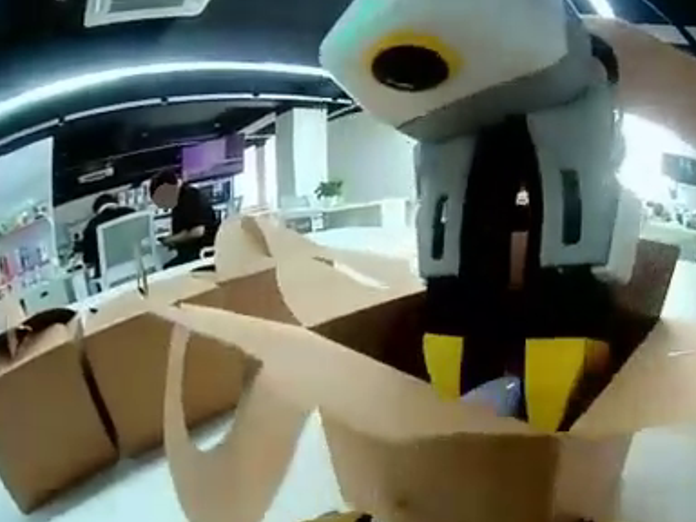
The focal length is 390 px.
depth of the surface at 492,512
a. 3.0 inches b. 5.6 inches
a.
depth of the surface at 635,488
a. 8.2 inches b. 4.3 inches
b.
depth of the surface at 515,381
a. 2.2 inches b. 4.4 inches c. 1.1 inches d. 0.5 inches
b.
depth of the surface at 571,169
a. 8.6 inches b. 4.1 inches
b.
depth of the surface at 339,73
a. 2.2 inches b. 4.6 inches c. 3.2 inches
b.
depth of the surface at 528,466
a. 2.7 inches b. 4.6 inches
a.
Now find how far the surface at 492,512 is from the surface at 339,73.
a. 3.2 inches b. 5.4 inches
b.
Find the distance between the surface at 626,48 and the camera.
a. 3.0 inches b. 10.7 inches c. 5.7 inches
c.
